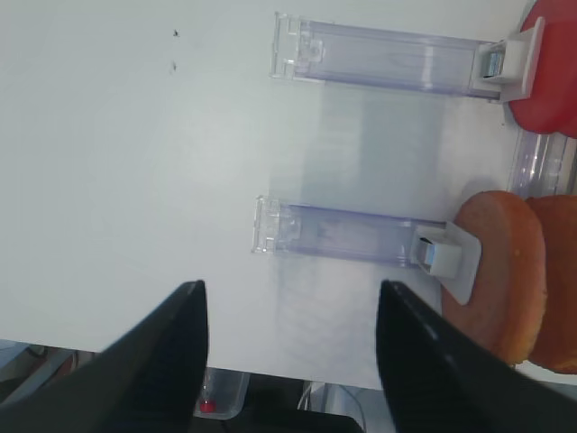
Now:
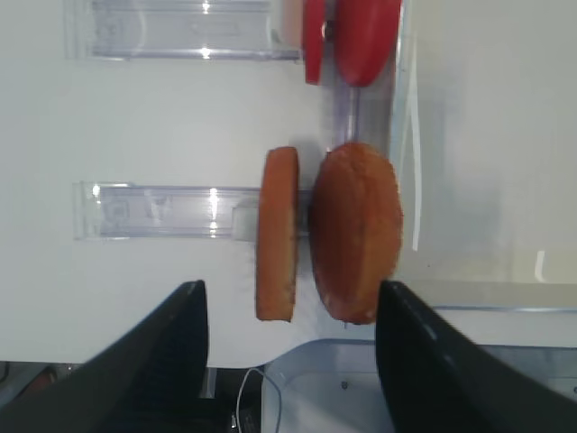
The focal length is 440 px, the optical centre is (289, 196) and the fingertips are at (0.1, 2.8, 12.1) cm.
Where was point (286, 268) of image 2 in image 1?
[535, 321]
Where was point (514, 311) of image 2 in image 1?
out of view
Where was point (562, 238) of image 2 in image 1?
out of view
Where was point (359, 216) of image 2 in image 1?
out of view
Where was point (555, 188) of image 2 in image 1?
out of view
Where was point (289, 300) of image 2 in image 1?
[528, 351]
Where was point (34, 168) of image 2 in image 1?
[218, 178]
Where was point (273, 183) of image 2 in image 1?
[523, 235]
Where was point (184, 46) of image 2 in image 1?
[384, 75]
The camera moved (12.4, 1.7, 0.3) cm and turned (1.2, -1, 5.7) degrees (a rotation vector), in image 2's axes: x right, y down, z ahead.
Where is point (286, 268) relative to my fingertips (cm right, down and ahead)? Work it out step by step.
In image 1: (535, 321)
Lens distortion: small
With the camera's turn undone = (535, 321) rotated by (-1.2, 1, -5.7) degrees = (558, 306)
Parallax in x = 558 - 286 = 272 px
Pixels from centre = 558 - 289 = 269 px
Depth = (focal length * move right - pixels from centre * move ahead) / parallax = (440 * 12.4 - 269 * 0.3) / 272 = (5456 - 80.7) / 272 = 5375.3 / 272 = 19.8 cm
Right of the camera = (x - centre x) * depth / focal length = (286 - 289) * 19.8 / 440 = -0.1 cm
Down from the camera = (y - centre y) * depth / focal length = (268 - 196) * 19.8 / 440 = 3.2 cm
From the fingertips = (right, down, depth) - fingertips = (-0.1, 3.2, 19.8) - (0.1, 2.8, 12.1) = (-0.2, 0.4, 7.7) cm
Is that point where the fingertips would close? no
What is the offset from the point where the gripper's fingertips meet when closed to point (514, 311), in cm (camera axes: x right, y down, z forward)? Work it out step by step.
In image 1: out of view, so can't triangulate
Depth by eye: about 27.8 cm
Right of the camera: about 14.0 cm
Down from the camera: about 7.2 cm
From the fingertips = (right, down, depth) - fingertips = (14.0, 7.2, 27.8) - (0.1, 2.8, 12.1) = (13.9, 4.4, 15.7) cm
Is that point where the fingertips would close? no
